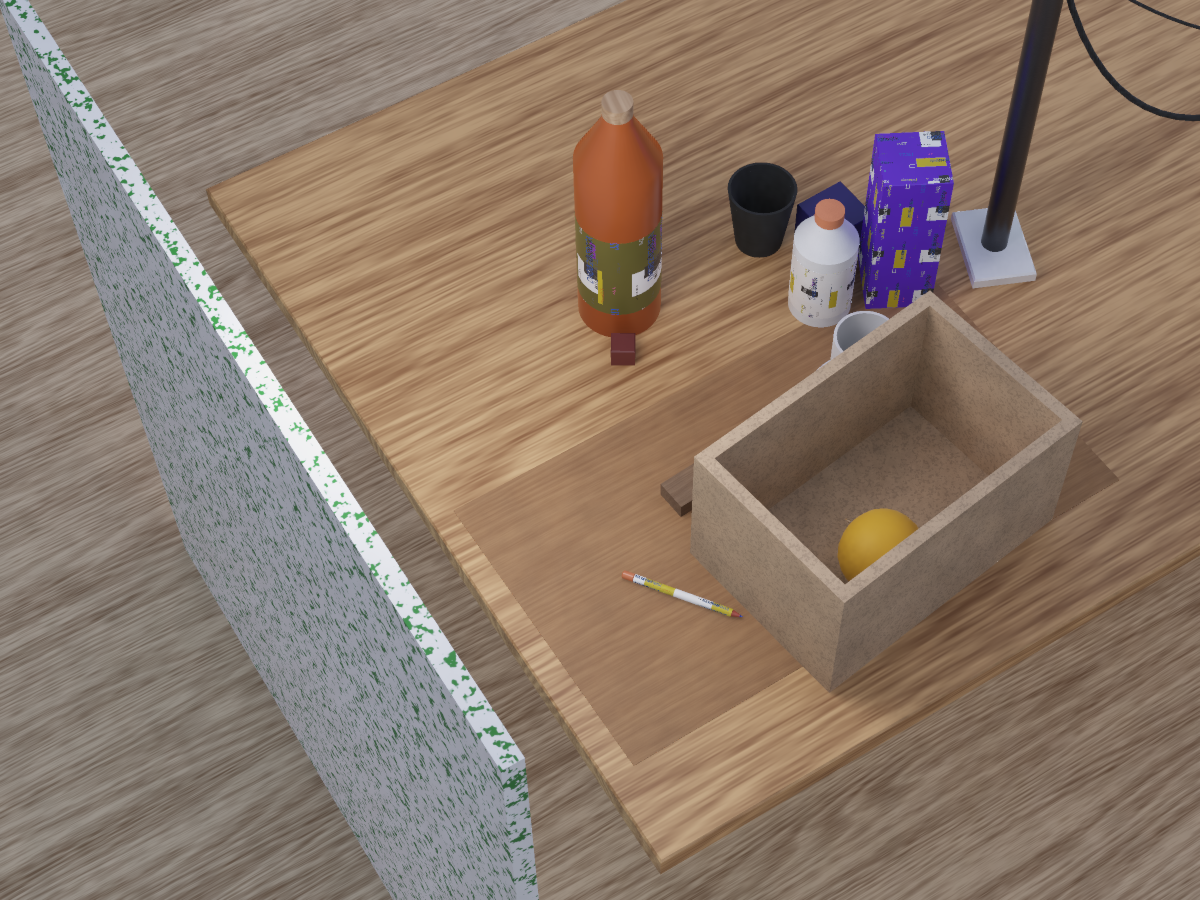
In camera coordinates, the bottle at column 823, row 266 has a depth of 2.1m.
Seen from the camera, the pen at column 680, row 594 lies at a depth of 2.0m.
The vector from the spot at column 536, row 106 to the cup at column 761, row 207 has a length of 0.3m.
The cube at column 623, row 349 and the bottle at column 823, row 266 sit about 0.2m from each other.
The estimated depth of the cup at column 761, row 207 from the camera is 2.3m.
Looking through the camera, the cube at column 623, row 349 is about 2.2m away.
Looking through the camera, the spot at column 287, row 250 is about 2.3m away.
The 3D distance between the pen at column 680, row 594 and the spot at column 1053, row 66 comes to 0.8m.
